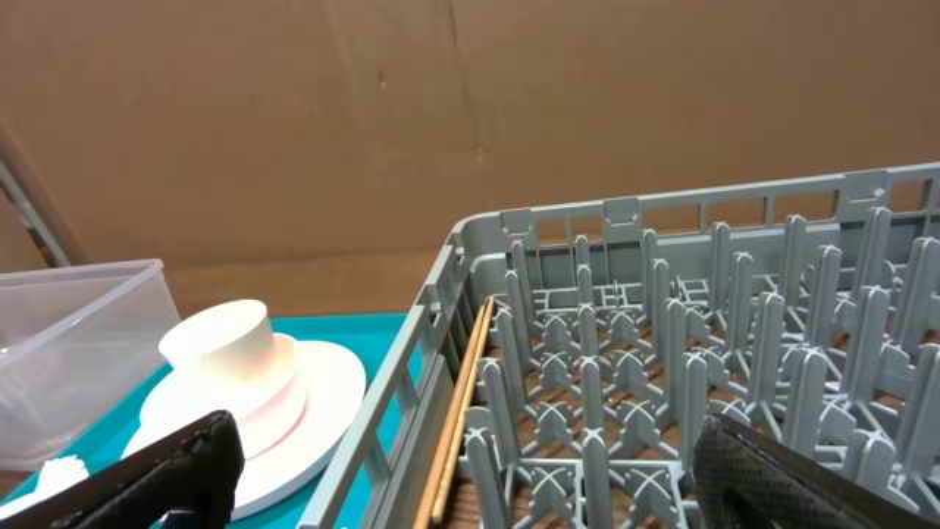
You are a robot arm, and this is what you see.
The grey dish rack at 774,310 is the goal; which way does the thin wooden stick at 481,325 move relative to the camera: farther or closer?
closer
If you had to move the grey dish rack at 774,310 by hand to line it up with the gripper, which sideways direction in the image would you move it?
left
The grey dish rack at 774,310 is fixed in place; which horizontal direction should the thin wooden stick at 481,325 be shifted to reach it?
right
